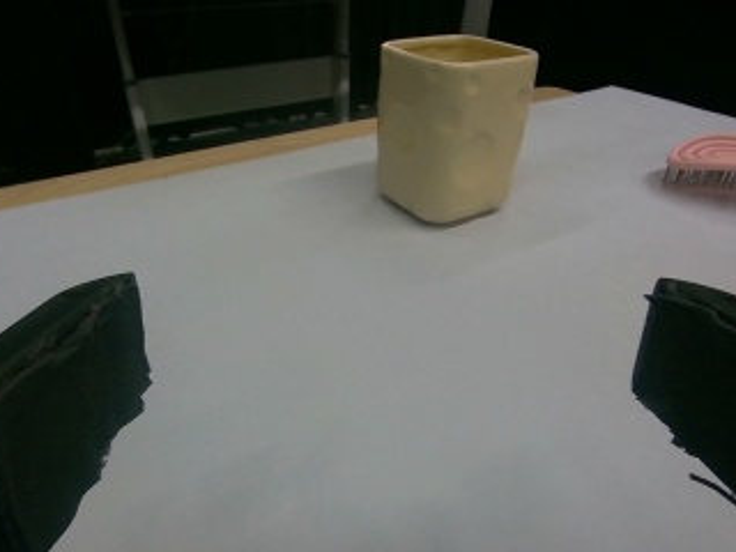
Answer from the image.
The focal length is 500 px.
**Question:** i need the depth for the surface at (336, 417)
No need to be exact.
**Answer:** 22cm

**Question:** Between the surface at (196, 341) and the surface at (445, 497), what's closest to the camera?
**Answer:** The surface at (445, 497)

**Question:** Which is more close to camera, the surface at (380, 203) or the surface at (311, 493)?
**Answer:** The surface at (311, 493)

**Question:** How far off is the surface at (445, 497) from the surface at (196, 341)? No need to be exact.
**Answer:** 14cm

